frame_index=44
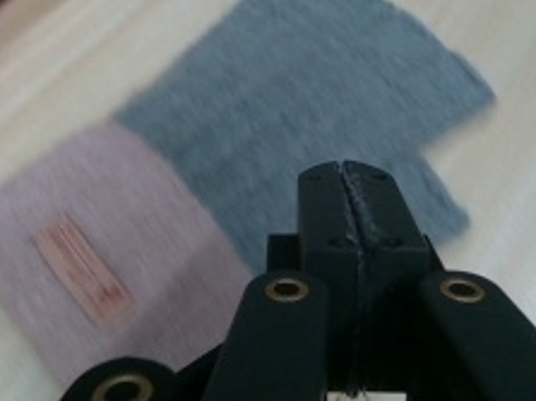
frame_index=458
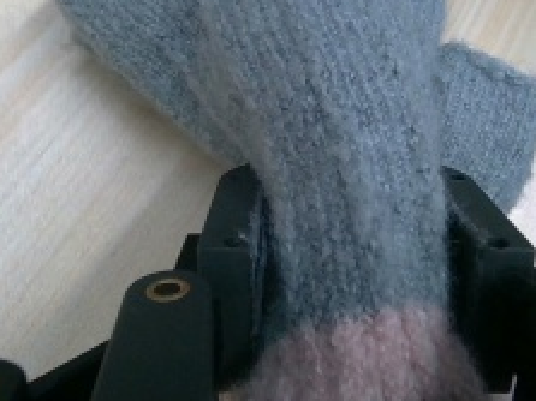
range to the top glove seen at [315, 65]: 86 mm
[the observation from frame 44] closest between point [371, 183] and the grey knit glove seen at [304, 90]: Point [371, 183]
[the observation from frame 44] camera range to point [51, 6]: 191 mm
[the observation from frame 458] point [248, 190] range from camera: 92 mm
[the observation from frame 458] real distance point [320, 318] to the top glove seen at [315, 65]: 41 mm
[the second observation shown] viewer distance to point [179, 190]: 124 mm
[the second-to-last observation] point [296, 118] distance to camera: 173 mm
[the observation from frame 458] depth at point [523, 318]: 72 mm
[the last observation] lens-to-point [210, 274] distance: 76 mm
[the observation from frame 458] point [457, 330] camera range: 78 mm
